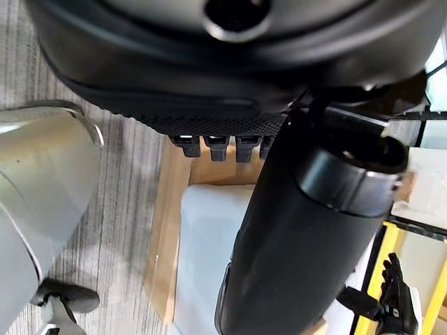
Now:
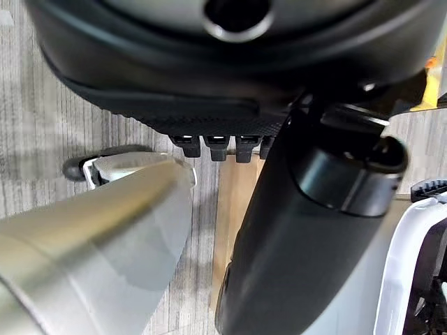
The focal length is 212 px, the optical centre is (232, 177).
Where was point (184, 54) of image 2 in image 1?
on the gripper
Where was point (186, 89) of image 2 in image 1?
on the gripper
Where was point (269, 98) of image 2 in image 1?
on the gripper
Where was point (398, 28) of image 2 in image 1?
on the gripper
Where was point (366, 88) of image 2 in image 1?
on the gripper
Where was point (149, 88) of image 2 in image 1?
on the gripper
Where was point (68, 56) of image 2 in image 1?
on the gripper
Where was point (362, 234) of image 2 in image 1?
on the gripper
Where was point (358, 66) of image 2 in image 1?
on the gripper
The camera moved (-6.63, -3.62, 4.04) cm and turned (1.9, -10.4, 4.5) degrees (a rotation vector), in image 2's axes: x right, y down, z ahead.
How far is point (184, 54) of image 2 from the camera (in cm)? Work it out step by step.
In image 1: it moves with the camera, so can't triangulate
Depth ≈ 4.4 cm
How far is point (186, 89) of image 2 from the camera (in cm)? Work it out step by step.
In image 1: it moves with the camera, so can't triangulate
Depth ≈ 5.1 cm
